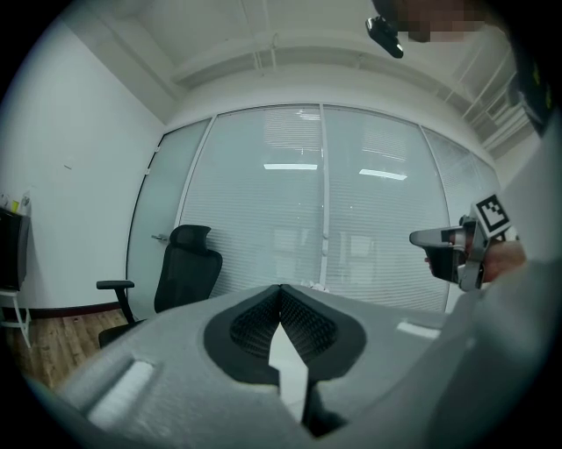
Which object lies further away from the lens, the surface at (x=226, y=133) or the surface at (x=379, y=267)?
the surface at (x=226, y=133)
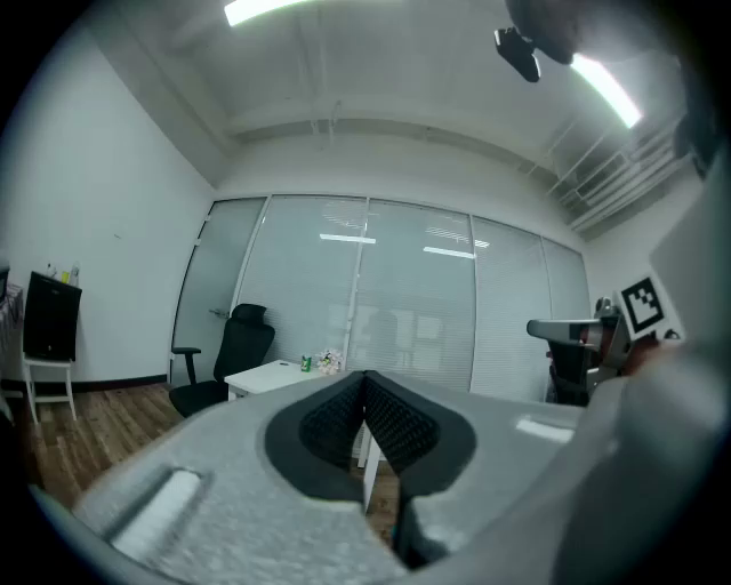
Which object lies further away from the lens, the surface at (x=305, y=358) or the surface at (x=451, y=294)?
the surface at (x=451, y=294)
